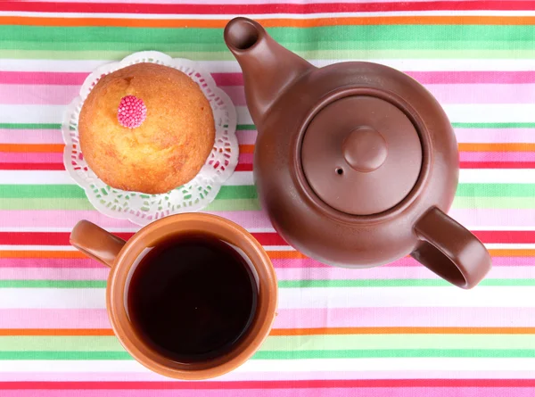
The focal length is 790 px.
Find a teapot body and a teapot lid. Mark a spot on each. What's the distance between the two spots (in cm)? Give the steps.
Teapot body: at (317, 214), depth ≈ 39.6 cm
Teapot lid: at (361, 154), depth ≈ 36.6 cm
Difference in the image plane ≈ 3.4 cm
Depth difference = 39.6 − 36.6 = 3.0 cm
Distance = √(difference in the image plane² + depth difference²) = √(3.4² + 3.0²) = 4.5 cm
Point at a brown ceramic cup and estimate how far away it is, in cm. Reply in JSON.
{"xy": [151, 238], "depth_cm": 41.2}
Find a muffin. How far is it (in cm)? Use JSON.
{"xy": [146, 128], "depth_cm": 42.3}
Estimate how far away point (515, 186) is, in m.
0.501
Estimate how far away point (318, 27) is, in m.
0.501
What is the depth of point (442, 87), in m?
0.500
